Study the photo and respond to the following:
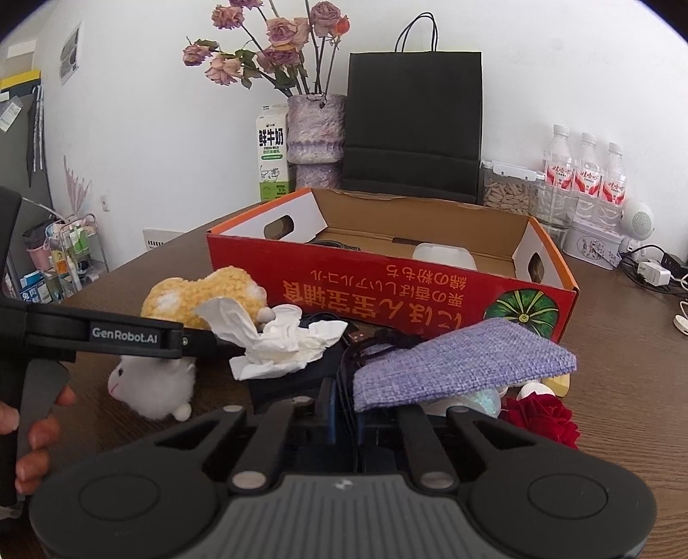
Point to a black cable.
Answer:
[350, 374]

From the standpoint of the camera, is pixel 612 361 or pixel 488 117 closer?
pixel 612 361

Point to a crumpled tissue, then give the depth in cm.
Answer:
(279,339), 17.3 cm

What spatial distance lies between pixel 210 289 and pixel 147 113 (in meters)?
1.138

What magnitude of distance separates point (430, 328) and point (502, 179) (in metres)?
0.381

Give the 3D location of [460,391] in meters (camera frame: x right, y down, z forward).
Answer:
(0.042, 0.029, 0.109)

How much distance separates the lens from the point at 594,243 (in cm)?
41.3

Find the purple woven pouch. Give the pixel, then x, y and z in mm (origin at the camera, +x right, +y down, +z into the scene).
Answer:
(464, 365), at (48, 22, 120)

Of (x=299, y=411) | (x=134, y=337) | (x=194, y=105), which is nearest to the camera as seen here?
(x=299, y=411)

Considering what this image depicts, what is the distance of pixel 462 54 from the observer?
1.238 feet

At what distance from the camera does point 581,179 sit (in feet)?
1.431

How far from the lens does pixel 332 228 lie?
48.4 centimetres

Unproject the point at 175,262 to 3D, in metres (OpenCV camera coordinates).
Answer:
(-0.246, -0.070, 0.414)

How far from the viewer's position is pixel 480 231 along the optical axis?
401mm

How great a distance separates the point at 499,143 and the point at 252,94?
0.623 m

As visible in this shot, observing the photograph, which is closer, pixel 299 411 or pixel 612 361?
pixel 299 411

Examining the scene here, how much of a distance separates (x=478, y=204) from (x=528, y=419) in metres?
0.477

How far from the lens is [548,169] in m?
0.458

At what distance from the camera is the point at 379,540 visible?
40 mm

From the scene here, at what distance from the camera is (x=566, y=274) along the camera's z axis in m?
0.209
